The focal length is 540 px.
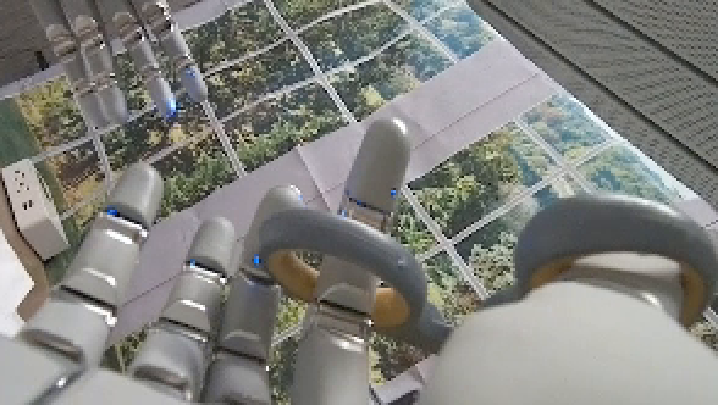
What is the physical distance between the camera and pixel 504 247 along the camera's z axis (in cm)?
73.4

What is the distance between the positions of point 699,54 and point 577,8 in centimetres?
40.1

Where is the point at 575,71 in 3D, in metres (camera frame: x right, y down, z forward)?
(0.688, -0.375, 1.863)

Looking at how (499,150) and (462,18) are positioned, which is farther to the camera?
(462,18)

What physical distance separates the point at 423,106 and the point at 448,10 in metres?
0.225

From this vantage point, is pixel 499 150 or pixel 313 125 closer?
pixel 499 150

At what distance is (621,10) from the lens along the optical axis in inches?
64.83

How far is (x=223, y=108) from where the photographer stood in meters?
0.957

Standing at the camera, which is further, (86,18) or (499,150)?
(499,150)

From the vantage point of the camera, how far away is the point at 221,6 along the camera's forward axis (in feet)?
3.729

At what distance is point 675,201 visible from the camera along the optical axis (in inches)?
28.71

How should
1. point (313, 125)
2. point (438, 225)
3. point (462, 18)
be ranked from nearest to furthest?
1. point (438, 225)
2. point (313, 125)
3. point (462, 18)

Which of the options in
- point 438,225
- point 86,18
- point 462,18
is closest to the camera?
point 86,18

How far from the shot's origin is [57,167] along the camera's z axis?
92.3 centimetres

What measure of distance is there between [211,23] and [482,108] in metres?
0.569

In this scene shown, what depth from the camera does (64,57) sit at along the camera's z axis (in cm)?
40.3

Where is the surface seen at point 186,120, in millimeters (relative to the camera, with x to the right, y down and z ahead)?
(-302, -127, 952)

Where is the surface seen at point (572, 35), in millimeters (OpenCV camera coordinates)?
(660, -469, 1821)

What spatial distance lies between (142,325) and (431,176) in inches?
17.99

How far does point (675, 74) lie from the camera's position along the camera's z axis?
1.568 m

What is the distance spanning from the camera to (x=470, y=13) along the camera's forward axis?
1.015 metres

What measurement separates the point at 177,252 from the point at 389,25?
552 millimetres

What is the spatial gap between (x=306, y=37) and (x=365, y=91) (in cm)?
18.6
